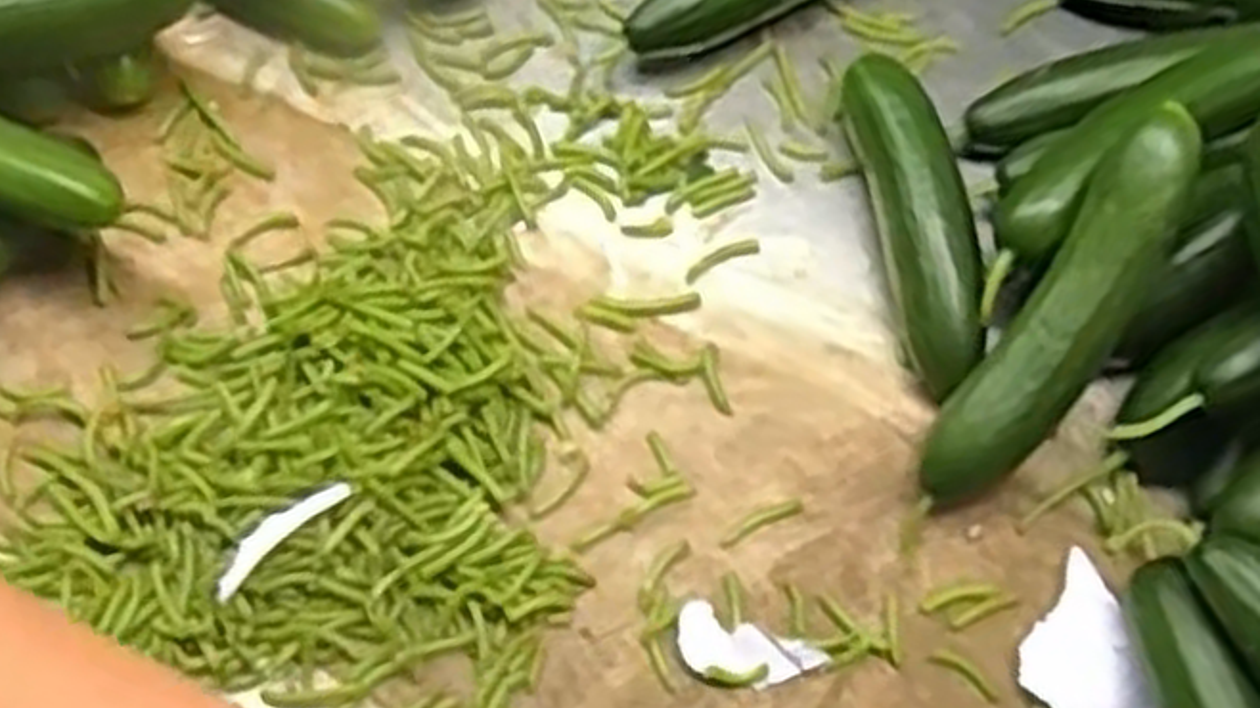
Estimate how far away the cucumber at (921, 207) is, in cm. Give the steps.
Endpoints: (866, 53), (955, 386)
Actual size ~ 12.4 cm
Apparent size = sqrt((955 - 866)**2 + (386 - 53)**2) = 345 px
Focal length ~ 1390 px
Distance = focal length * actual size / apparent size = 1390 * 12.4 / 345 = 50.0 cm
